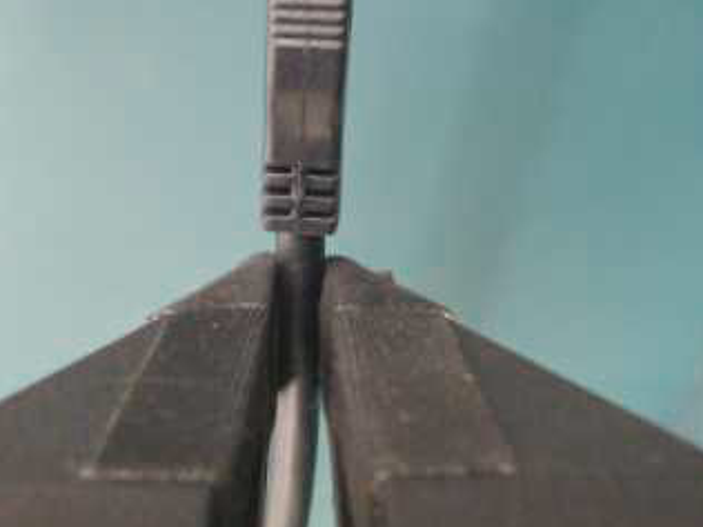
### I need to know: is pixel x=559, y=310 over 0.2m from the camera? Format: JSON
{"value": true}

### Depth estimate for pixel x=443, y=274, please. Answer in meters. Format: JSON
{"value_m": 0.401}

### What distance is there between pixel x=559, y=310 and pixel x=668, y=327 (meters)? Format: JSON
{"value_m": 0.033}

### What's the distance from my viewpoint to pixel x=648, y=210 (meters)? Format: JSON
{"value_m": 0.395}

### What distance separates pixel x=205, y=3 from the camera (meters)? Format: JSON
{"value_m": 0.352}

